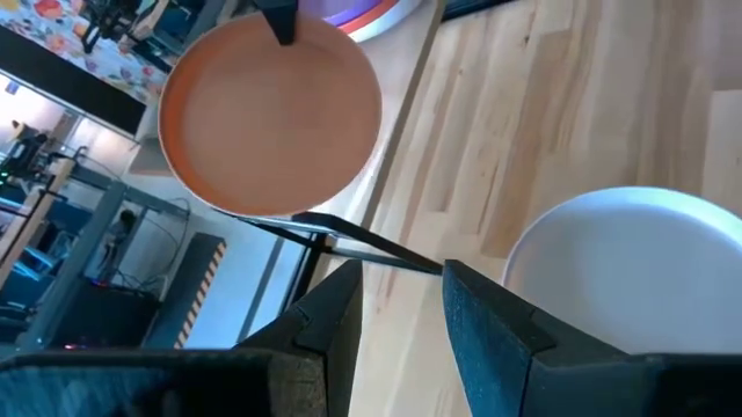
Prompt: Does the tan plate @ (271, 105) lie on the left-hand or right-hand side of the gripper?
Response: left

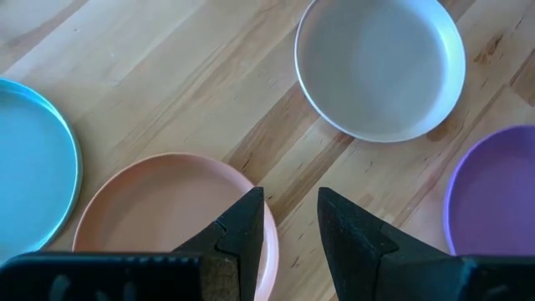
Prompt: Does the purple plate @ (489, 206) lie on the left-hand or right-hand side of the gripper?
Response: right

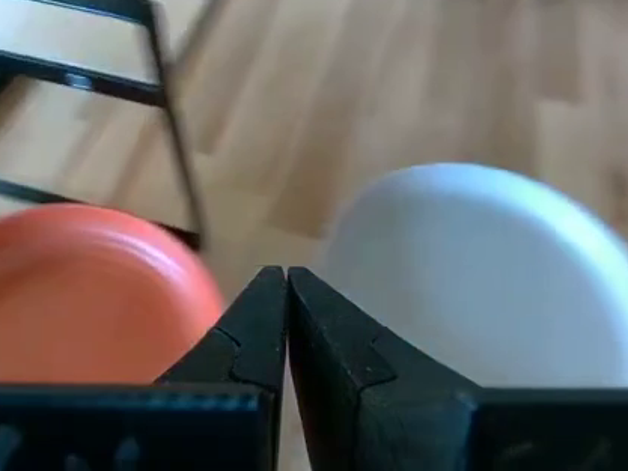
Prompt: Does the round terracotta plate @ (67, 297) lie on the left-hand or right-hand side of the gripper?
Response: left

